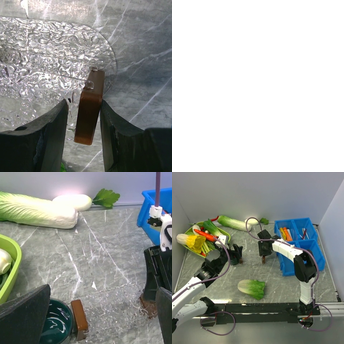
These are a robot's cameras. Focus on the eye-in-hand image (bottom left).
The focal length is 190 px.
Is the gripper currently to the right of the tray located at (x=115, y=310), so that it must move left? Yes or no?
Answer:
no
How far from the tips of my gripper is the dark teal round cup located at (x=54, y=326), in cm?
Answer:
That's about 27.8 centimeters.
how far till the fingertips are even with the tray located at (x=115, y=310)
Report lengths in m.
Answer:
Approx. 0.125 meters.
